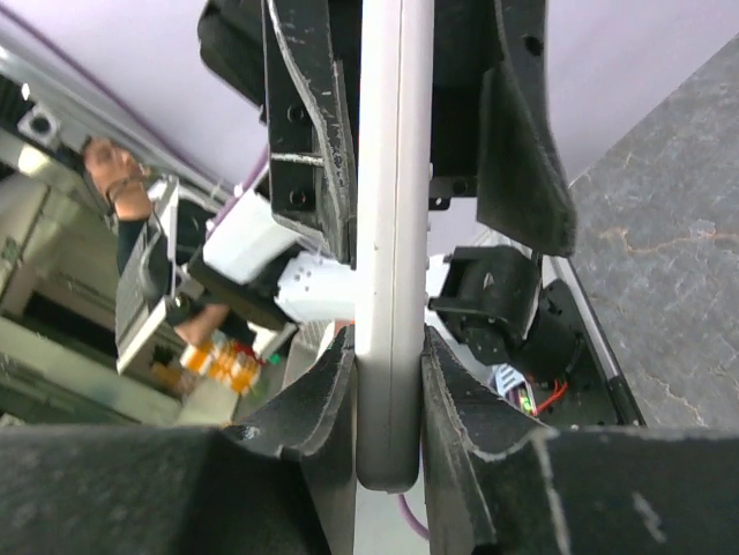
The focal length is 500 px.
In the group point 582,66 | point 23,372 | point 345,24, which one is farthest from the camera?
point 23,372

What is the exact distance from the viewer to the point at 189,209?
27.83 inches

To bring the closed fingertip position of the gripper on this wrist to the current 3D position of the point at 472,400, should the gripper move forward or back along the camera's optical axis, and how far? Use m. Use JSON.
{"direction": "back", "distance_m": 0.062}

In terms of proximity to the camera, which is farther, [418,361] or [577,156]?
[577,156]

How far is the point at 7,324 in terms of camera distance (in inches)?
177.81

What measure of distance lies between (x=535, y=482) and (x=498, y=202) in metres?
0.15

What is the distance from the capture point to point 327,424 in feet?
0.26

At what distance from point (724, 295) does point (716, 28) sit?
377 millimetres

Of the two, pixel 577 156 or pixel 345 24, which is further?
pixel 577 156

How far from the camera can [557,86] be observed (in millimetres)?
614

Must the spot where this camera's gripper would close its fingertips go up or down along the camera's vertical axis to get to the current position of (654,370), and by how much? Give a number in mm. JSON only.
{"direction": "down", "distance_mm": 56}

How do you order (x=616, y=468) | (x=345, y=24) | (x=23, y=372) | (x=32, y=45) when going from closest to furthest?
(x=616, y=468) < (x=345, y=24) < (x=32, y=45) < (x=23, y=372)

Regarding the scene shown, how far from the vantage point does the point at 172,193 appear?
0.71 meters

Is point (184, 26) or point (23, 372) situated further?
point (23, 372)

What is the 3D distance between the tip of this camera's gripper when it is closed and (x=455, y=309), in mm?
256

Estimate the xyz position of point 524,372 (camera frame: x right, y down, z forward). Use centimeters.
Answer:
(14.2, 8.6, 44.6)

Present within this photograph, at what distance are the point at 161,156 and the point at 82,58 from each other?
0.15 meters

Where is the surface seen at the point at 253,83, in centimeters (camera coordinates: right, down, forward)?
(-6.4, -10.7, 27.9)

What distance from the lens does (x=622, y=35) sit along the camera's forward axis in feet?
1.87

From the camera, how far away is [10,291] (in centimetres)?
458.7

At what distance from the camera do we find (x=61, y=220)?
492.6cm

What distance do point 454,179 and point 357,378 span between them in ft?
0.41

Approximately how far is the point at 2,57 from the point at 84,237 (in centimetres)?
492.2

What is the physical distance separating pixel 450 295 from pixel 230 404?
477.8 cm

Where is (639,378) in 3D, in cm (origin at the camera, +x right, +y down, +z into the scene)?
(22.0, 8.2, 39.2)

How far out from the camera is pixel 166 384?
5.07 metres

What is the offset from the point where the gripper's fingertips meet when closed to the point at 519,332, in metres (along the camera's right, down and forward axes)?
(0.112, 0.026, 0.239)
